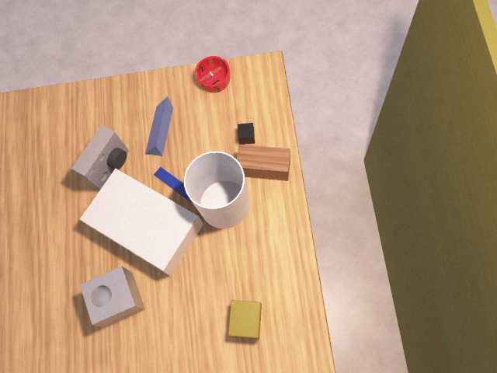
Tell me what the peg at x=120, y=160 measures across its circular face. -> 40 millimetres.
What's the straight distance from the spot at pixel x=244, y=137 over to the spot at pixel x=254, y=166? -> 74 millimetres.
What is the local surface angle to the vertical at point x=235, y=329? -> 90°.
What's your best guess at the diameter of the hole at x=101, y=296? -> 36 millimetres.
